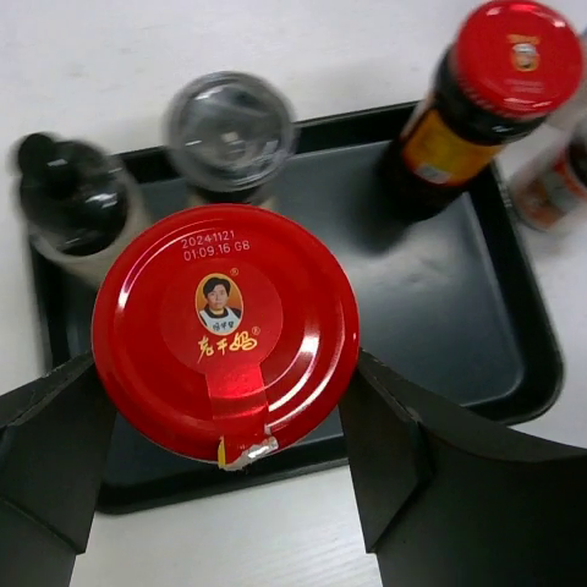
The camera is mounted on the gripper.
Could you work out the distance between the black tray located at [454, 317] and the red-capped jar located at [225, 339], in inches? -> The distance is about 11.1 in.
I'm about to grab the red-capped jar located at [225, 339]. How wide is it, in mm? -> I'd say 65 mm.
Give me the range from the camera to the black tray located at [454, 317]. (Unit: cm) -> The black tray located at [454, 317] sits about 34.7 cm away.
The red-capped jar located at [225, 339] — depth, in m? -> Roughly 0.115 m from the viewpoint.
